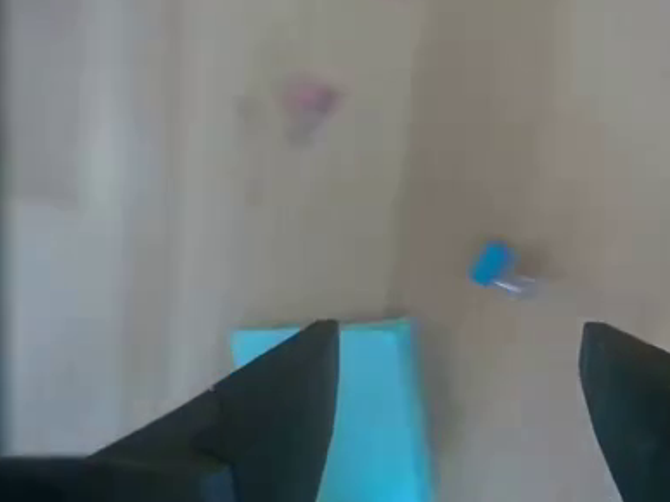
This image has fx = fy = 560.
Compute the depth of the point at (x=238, y=19) in camera coordinates. Give it in metres. Round it. Answer in JSON.
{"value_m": 0.22}

Determine whether the point at (x=83, y=371) or the point at (x=433, y=161) is closer to the camera. Answer in JSON.
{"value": "point at (x=433, y=161)"}

how far apart the point at (x=229, y=345) and the point at (x=586, y=456)
Give it in metres. Round it. Answer in JSON.
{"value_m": 0.15}

Which one is farther, camera-wise: the point at (x=586, y=456) or the point at (x=229, y=345)? Answer in JSON.
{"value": "point at (x=229, y=345)"}

From the point at (x=238, y=19), how far is the point at (x=83, y=371) in metres? Round it. Answer in JSON.
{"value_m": 0.17}

